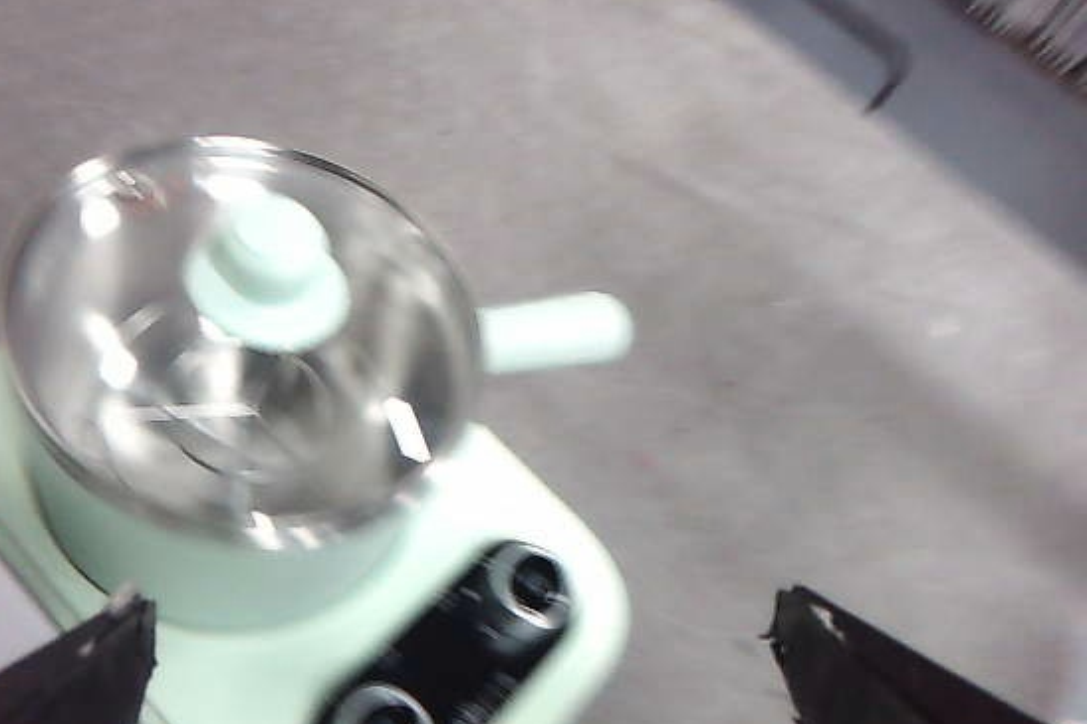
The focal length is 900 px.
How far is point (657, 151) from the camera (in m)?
0.656
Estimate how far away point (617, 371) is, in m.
0.533
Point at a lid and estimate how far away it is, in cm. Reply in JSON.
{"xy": [239, 334], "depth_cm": 27.3}
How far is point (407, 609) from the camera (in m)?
0.354
